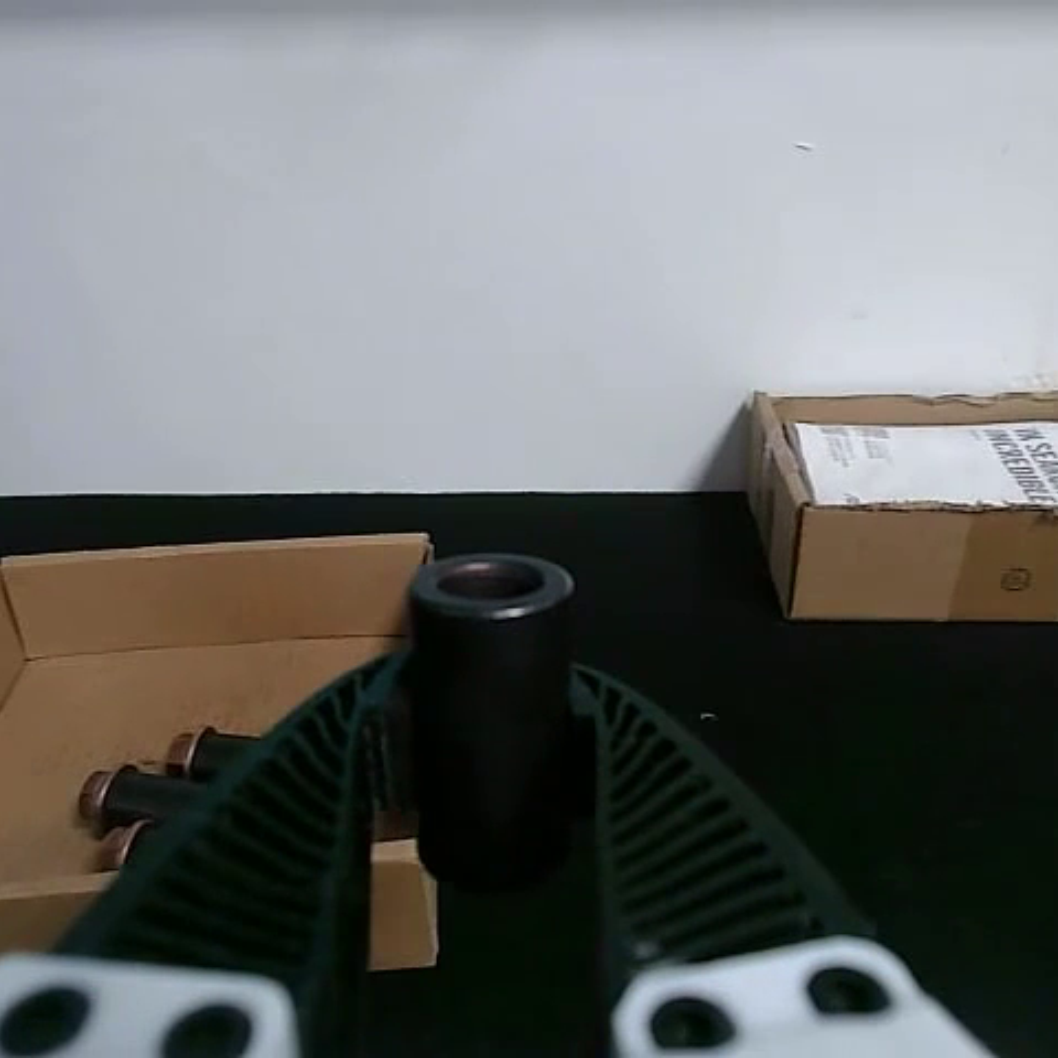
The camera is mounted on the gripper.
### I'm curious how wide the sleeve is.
0.8in

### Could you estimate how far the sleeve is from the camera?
4.5in

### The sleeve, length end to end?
1.6in

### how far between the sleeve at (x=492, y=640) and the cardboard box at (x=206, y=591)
10.9in

